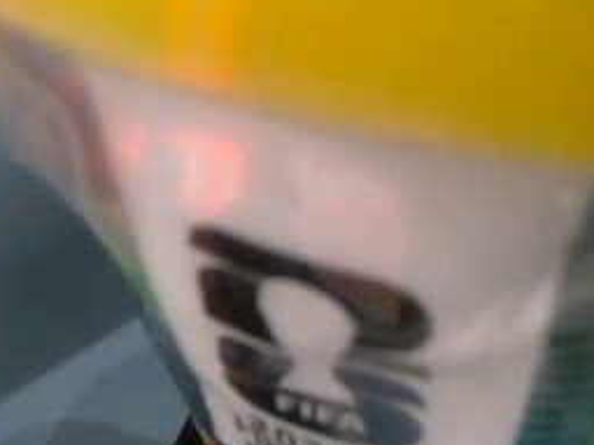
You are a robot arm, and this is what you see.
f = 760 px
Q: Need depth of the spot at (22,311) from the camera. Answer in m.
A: 0.311 m
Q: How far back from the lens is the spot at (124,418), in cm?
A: 28.1 cm
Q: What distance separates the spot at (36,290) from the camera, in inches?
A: 12.6 in
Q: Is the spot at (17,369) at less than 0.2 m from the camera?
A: no
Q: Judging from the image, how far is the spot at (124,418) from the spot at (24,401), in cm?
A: 3.5 cm
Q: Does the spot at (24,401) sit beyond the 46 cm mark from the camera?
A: no
